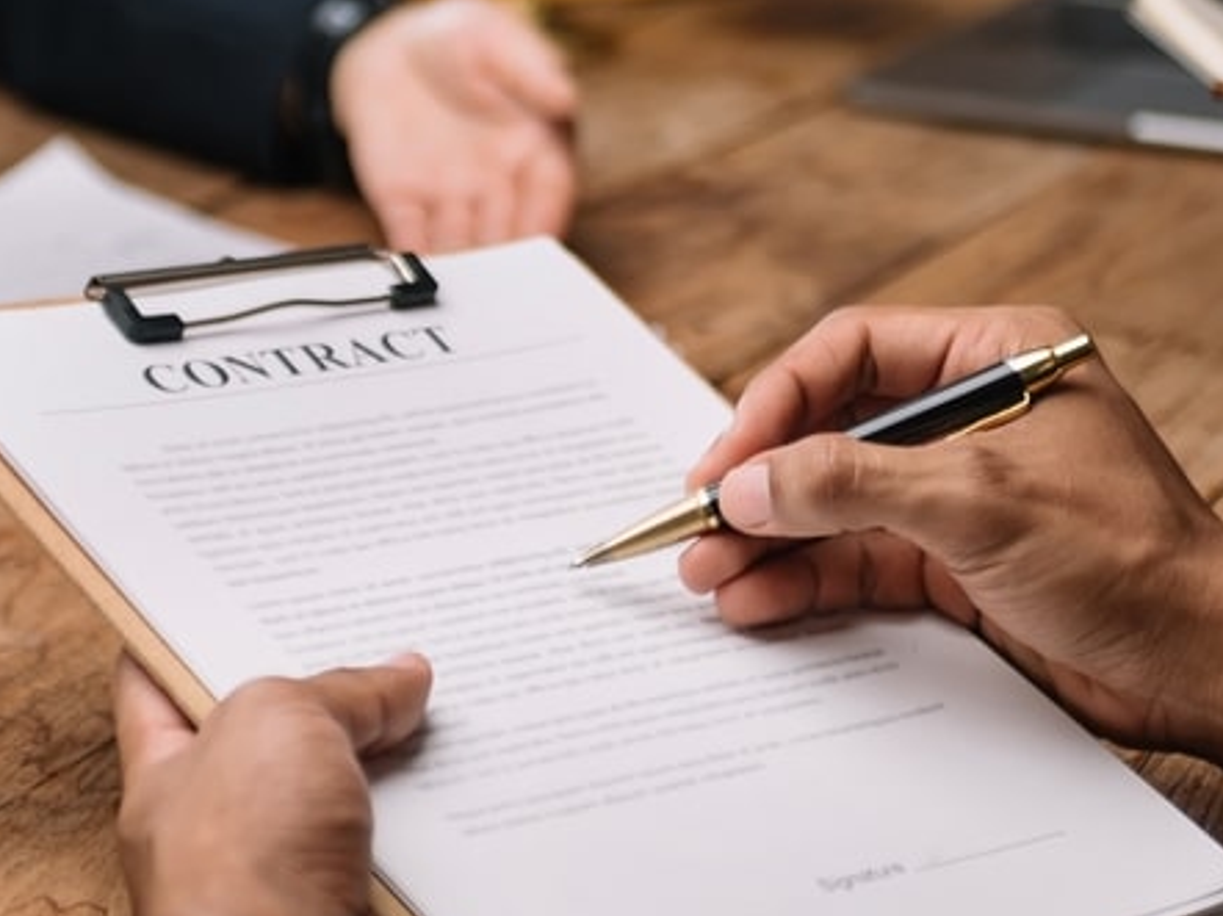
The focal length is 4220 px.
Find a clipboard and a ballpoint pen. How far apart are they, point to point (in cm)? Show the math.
Clipboard: at (161, 657), depth: about 88.0 cm
Ballpoint pen: at (886, 427), depth: about 93.1 cm
Difference in the image plane: about 16.3 cm
Depth difference = 93.1 - 88.0 = 5.1 cm
Total distance = sqrt(difference in the image plane^2 + depth difference^2) = sqrt(16.3^2 + 5.1^2) = 17.1 cm
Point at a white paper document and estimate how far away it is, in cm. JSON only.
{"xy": [574, 684], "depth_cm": 89.8}
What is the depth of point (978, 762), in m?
0.889
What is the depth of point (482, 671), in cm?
89.5
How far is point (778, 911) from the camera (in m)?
0.835
